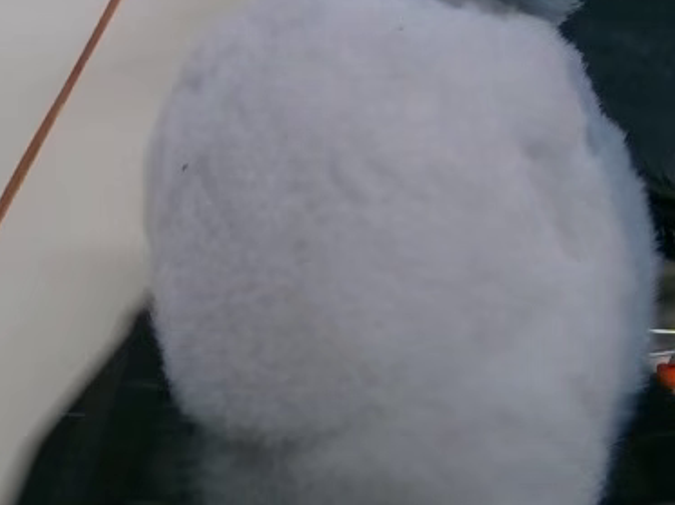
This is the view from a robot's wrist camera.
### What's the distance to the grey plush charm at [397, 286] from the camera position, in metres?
0.060 metres

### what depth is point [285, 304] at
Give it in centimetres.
6.2 centimetres

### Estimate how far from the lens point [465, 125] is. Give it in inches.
2.6 inches

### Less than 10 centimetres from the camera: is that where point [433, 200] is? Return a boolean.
true

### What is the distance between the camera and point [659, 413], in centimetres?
7.3 centimetres

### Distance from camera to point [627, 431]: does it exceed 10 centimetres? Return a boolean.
false

